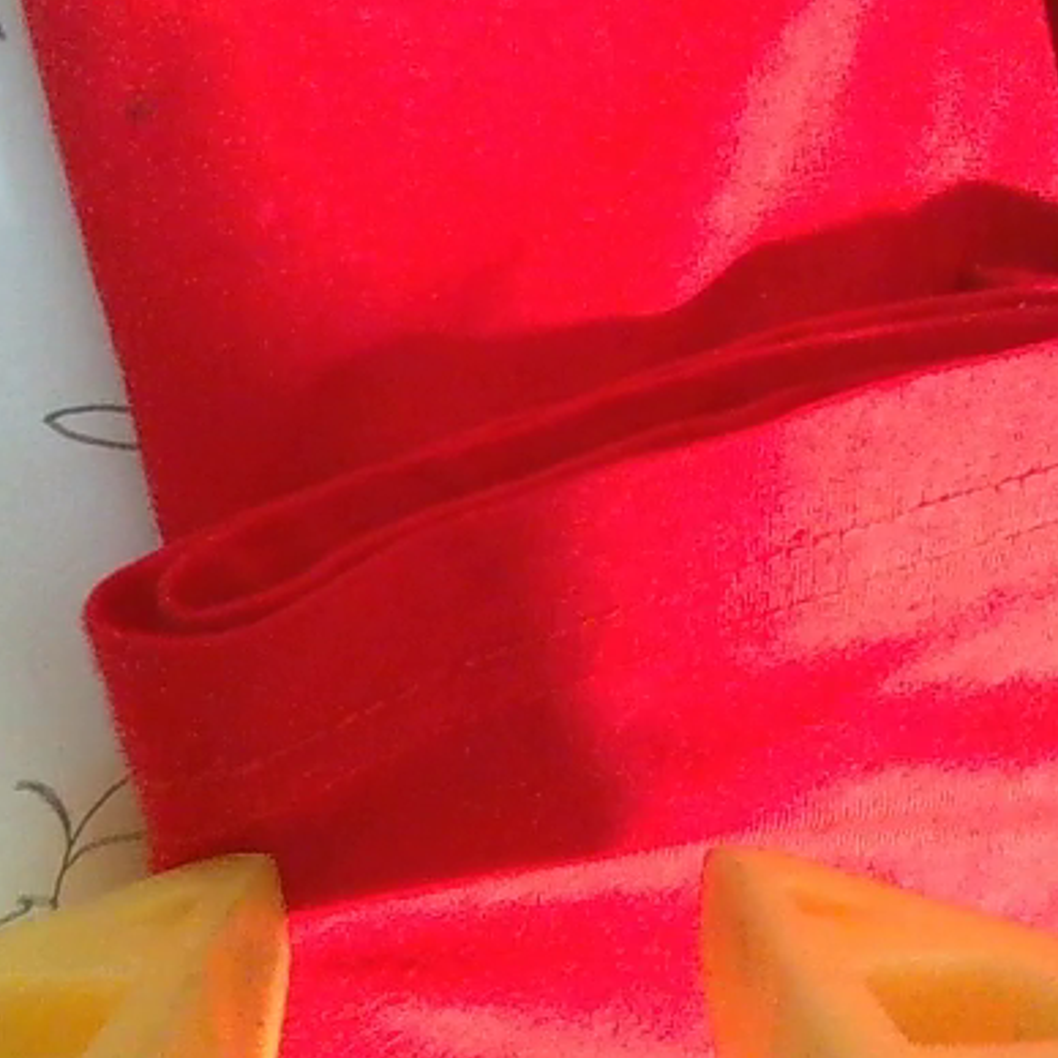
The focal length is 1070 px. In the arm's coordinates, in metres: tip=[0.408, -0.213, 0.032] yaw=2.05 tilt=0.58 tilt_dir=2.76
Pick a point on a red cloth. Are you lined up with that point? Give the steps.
Red cloth: at (721, 314)
Spot straight below the gripper: (456, 864)
Gap right in the image ≈ 0.030 m
Gap up in the image ≈ 0.052 m
Image right, in the arm's axes = (cos(yaw), sin(yaw)) = (cos(2.05), sin(2.05)) = (-0.461, 0.887)
Image up, in the arm's axes = (-sin(yaw), cos(yaw)) = (-0.887, -0.461)
Move = gap right × image right + gap up × image up = 0.030 × (-0.461, 0.887) + 0.052 × (-0.887, -0.461) = (-0.060, 0.003) m
Goal = tip + move = (0.408, -0.213) + (-0.060, 0.003) = (0.348, -0.210) m
Distance to move = √((-0.060)² + 0.003²) = 0.060 m
Lined up (within 0.02 m)? 0.060 ≥ 0.02, so no
